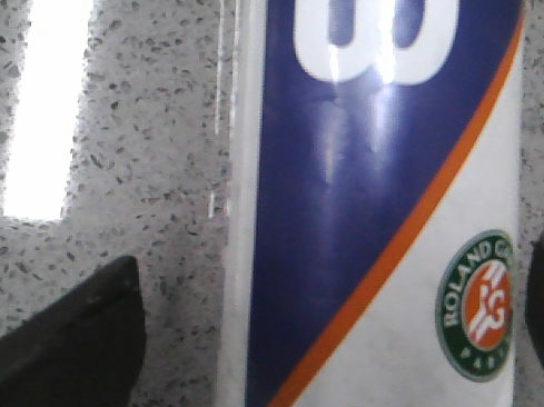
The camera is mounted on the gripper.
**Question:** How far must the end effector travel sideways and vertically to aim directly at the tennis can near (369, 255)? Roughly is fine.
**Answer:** The move is 0 cm to the right and 2 cm up.

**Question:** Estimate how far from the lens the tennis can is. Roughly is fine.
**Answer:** It's 10 cm away.

